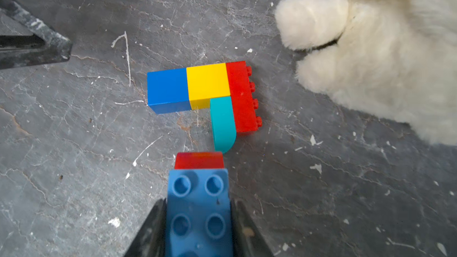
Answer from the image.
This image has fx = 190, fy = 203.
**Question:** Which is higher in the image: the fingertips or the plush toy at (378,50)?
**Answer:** The plush toy at (378,50)

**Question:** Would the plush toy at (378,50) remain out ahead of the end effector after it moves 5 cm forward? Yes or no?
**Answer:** Yes

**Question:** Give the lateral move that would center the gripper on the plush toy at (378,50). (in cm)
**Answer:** 13.1 cm right

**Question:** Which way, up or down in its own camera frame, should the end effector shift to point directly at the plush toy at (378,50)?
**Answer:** Up

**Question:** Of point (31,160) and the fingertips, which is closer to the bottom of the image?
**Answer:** The fingertips

